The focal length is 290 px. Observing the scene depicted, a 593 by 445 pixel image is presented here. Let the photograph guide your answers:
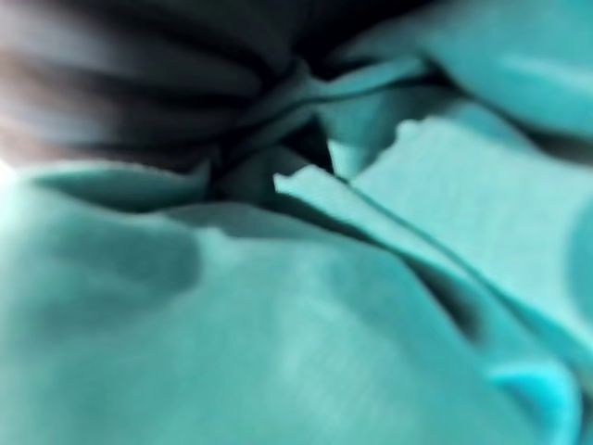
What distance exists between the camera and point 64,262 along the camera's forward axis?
0.150 feet

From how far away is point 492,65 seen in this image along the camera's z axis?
65 millimetres

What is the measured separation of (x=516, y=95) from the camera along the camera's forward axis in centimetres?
6.5

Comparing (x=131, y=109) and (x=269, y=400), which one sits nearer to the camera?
(x=269, y=400)

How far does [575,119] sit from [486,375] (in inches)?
2.21

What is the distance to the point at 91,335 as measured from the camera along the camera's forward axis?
4.3cm

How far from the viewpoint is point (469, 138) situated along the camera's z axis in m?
0.06

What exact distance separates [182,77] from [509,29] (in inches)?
2.81

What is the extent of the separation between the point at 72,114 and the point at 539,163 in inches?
3.77

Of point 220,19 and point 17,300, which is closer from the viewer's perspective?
point 17,300

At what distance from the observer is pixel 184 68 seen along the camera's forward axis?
0.213 feet

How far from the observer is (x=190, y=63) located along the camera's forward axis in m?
0.07

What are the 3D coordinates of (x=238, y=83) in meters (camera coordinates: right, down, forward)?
(-0.011, -0.038, 0.073)

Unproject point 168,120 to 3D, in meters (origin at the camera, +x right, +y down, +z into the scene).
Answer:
(-0.027, -0.028, 0.070)

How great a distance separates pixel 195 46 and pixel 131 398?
0.224 ft

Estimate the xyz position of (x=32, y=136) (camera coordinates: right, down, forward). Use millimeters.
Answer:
(-54, -22, 64)

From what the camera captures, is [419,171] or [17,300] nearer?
[17,300]

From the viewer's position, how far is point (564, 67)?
5.8 centimetres

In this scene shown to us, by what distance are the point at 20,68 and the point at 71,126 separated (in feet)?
0.04

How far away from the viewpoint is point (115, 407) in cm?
3.8
